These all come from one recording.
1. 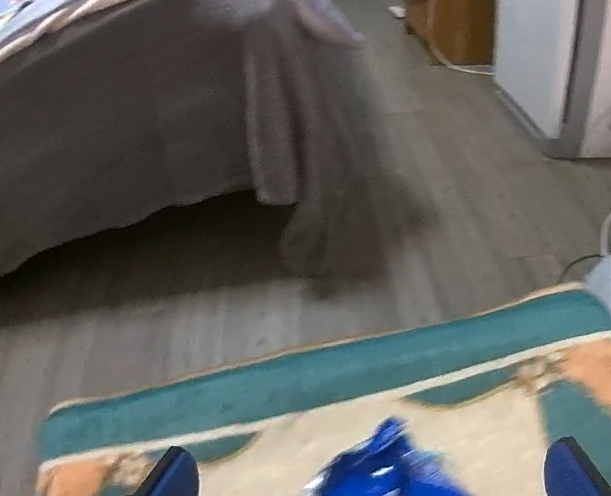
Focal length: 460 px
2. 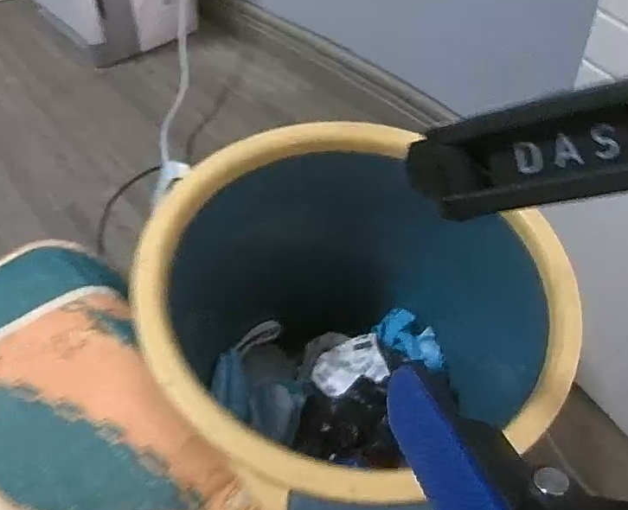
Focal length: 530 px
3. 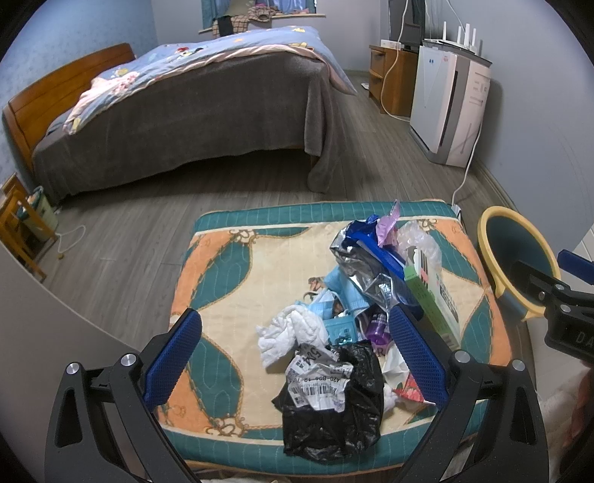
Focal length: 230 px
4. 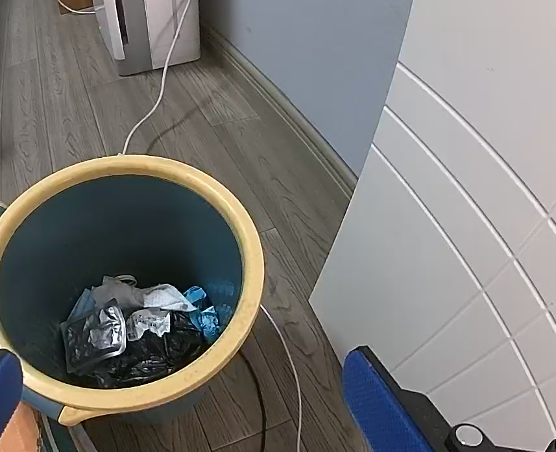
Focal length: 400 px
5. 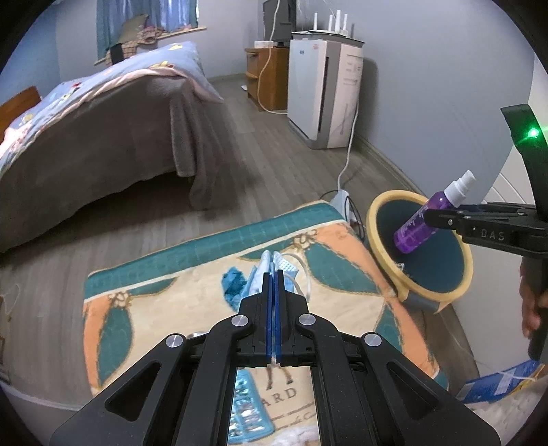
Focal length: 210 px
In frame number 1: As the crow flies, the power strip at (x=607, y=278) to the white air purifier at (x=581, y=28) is 21.2 inches.
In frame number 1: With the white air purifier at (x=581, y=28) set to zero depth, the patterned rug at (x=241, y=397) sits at -15.6 inches.
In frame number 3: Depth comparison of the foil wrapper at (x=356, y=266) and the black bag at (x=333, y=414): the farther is the foil wrapper.
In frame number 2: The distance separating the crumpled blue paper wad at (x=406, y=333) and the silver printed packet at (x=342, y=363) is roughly 2.5 inches.
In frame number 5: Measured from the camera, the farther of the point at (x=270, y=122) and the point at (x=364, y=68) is the point at (x=270, y=122).
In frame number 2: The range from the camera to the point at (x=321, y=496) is 8.3 inches.
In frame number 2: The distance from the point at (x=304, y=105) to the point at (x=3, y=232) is 19.9 inches.
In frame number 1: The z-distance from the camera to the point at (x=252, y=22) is 21.6 inches.
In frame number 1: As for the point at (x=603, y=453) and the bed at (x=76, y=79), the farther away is the bed at (x=76, y=79).
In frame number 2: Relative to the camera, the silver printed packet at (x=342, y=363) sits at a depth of 16.7 inches.
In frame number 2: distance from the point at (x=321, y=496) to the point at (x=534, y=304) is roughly 7.4 inches
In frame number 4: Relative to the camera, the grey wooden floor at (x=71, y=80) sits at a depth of 37.0 inches.
